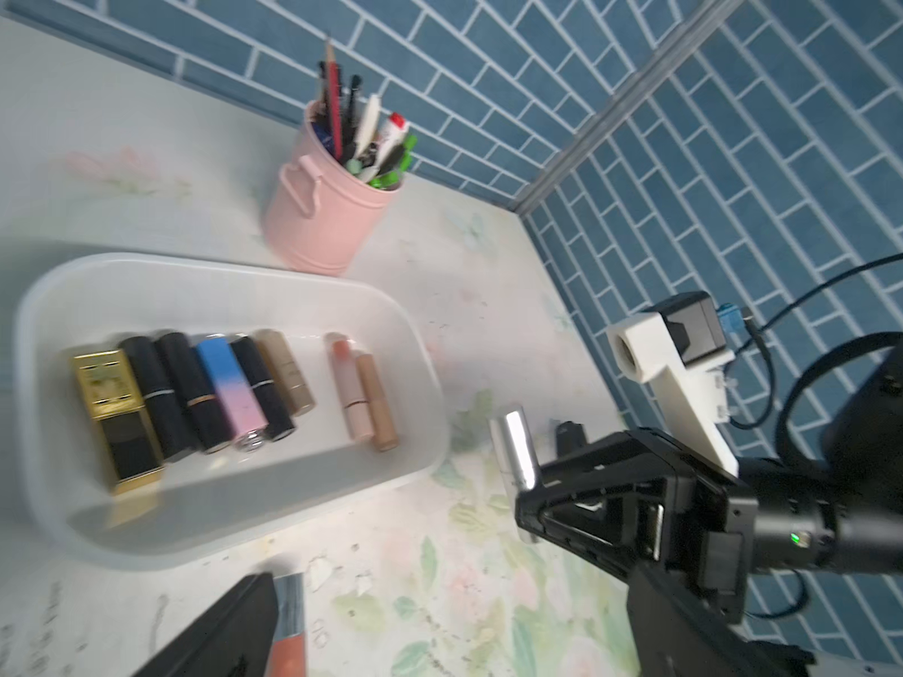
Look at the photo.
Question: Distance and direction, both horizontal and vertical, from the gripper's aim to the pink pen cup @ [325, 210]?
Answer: Shift it 10.7 cm to the left and 5.0 cm up.

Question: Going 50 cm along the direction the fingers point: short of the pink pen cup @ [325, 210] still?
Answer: no

